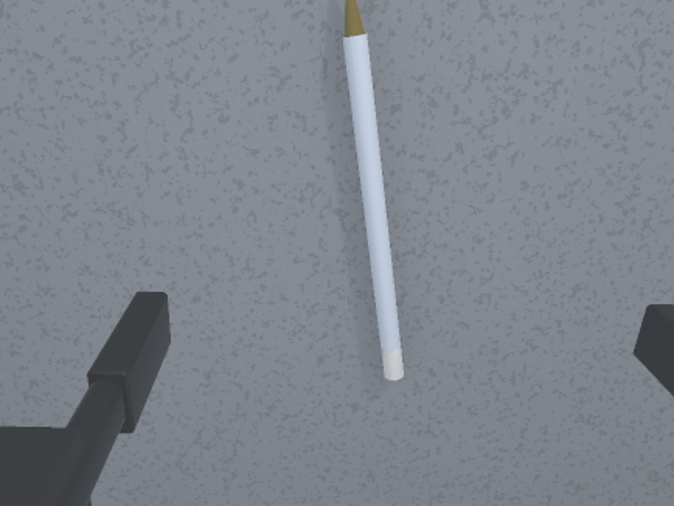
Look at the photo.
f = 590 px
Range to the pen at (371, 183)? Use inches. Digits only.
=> 7.9
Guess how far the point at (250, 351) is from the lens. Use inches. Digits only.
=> 9.0
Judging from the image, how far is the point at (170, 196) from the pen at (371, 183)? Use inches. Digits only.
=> 2.8
